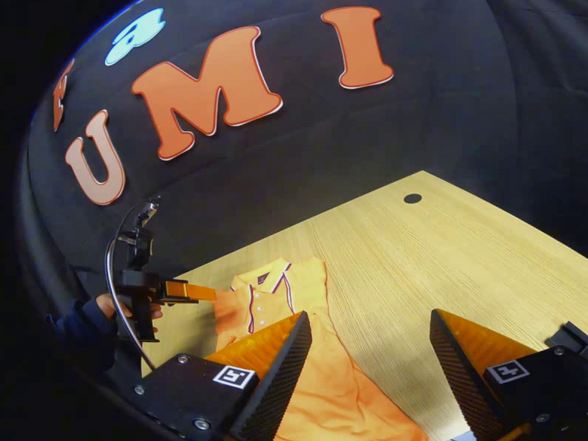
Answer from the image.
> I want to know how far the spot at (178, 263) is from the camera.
~77.1 centimetres
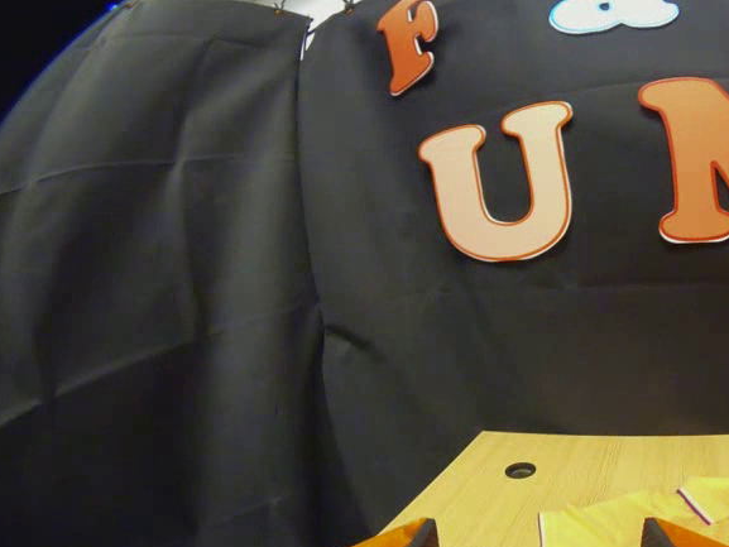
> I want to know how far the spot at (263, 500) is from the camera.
~76.9 centimetres
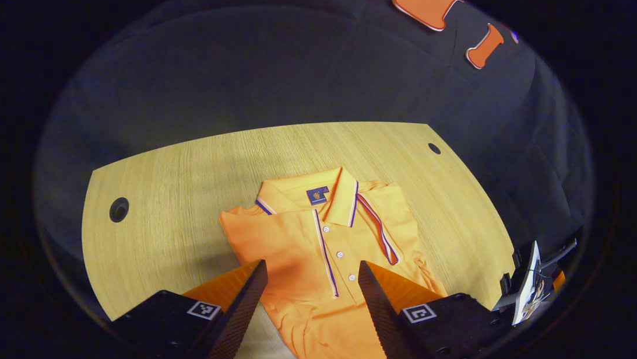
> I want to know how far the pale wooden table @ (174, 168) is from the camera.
~27.2 centimetres
